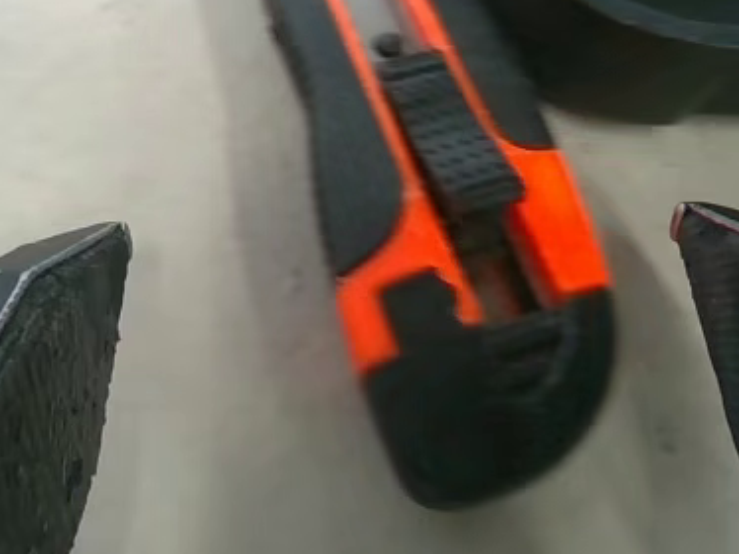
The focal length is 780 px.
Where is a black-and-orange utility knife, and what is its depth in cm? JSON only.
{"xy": [465, 258], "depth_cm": 10.1}
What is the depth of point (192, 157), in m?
0.12
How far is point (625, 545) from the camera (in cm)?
9.3
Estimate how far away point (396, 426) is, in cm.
8.9
